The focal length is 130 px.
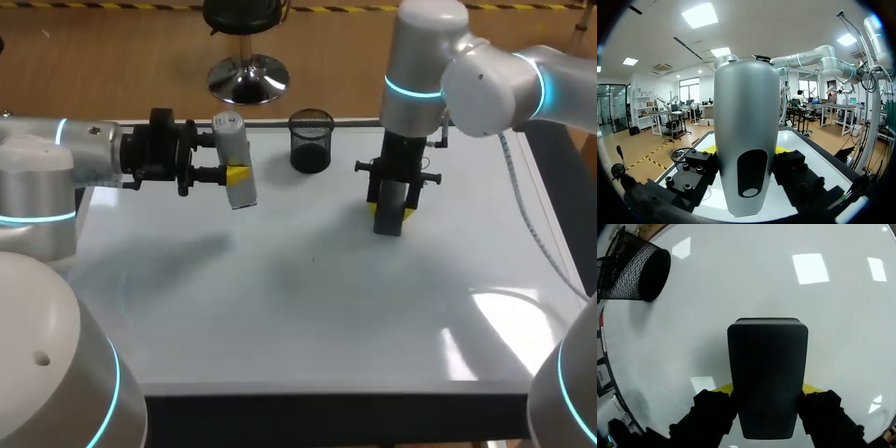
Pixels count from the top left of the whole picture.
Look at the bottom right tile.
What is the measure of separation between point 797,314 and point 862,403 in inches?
7.01

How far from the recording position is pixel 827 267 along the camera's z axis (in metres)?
0.095

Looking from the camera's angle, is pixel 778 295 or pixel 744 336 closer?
pixel 744 336

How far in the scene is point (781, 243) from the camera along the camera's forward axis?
0.101 metres

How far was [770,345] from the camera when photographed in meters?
0.074

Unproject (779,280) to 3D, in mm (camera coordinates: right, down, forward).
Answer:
(30, -54, 108)

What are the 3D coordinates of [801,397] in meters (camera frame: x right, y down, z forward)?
(0.040, 0.046, 0.079)

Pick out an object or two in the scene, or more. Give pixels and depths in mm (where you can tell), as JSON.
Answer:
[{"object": "eraser", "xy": [768, 372], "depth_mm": 77}, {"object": "whiteboard", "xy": [805, 283], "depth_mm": 104}, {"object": "cup", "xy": [633, 270]}]

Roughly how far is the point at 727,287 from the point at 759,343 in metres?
0.074

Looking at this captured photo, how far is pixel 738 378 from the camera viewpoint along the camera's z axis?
81 millimetres

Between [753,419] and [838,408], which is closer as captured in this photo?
[838,408]

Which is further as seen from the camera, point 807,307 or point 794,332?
point 807,307

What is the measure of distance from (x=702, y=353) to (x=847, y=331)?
6.45 inches

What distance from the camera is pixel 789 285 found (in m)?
0.108

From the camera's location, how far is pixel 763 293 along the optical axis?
0.372ft

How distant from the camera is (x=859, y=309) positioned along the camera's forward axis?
94 mm

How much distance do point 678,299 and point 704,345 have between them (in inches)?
2.59

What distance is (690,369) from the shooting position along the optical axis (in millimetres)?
143
